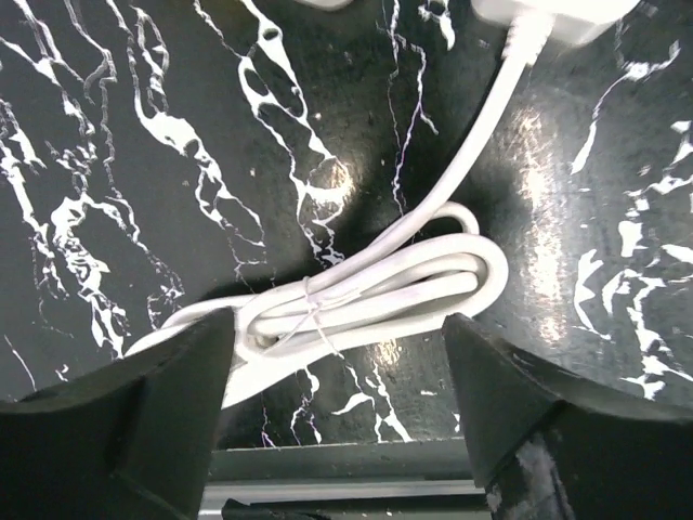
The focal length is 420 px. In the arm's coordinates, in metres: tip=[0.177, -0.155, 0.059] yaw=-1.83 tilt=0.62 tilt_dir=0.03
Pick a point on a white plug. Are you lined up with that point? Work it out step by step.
White plug: at (580, 21)
Spot straight below the gripper: (352, 301)
Gap right in the image ≈ 0.072 m
Gap up in the image ≈ 0.100 m
Image right, in the arm's axes = (cos(yaw), sin(yaw)) = (cos(-1.83), sin(-1.83)) = (-0.256, -0.967)
Image up, in the arm's axes = (-sin(yaw), cos(yaw)) = (0.967, -0.256)
Move = gap right × image right + gap up × image up = 0.072 × (-0.256, -0.967) + 0.100 × (0.967, -0.256) = (0.078, -0.095) m
Target = tip + move = (0.177, -0.155) + (0.078, -0.095) = (0.255, -0.250) m
Length of the move = √(0.078² + (-0.095)²) = 0.123 m
Lined up (within 0.02 m)? 0.123 ≥ 0.02, so no
